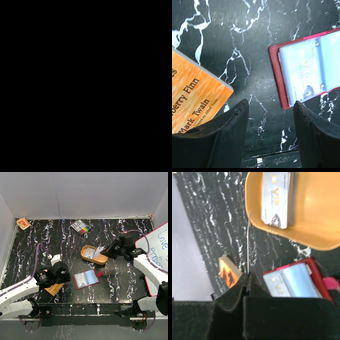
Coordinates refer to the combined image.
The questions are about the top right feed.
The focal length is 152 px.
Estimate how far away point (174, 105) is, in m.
0.176
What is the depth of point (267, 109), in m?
0.244
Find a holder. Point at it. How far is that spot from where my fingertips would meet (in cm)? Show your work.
Where the fingertips would meet: at (270, 103), depth ≈ 14.9 cm
Holder: at (318, 69), depth ≈ 24.5 cm
Ahead = object depth - fingertip depth = 24.5 - 14.9 = 9.6 cm
Right of the fingertips ≈ 7.6 cm
Down from the fingertips ≈ -4.3 cm
Distance = sqrt(ahead^2 + right^2 + down^2) = sqrt(9.6^2 + 7.6^2 + (-4.3)^2) = 13.0 cm
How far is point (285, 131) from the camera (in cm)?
26.7
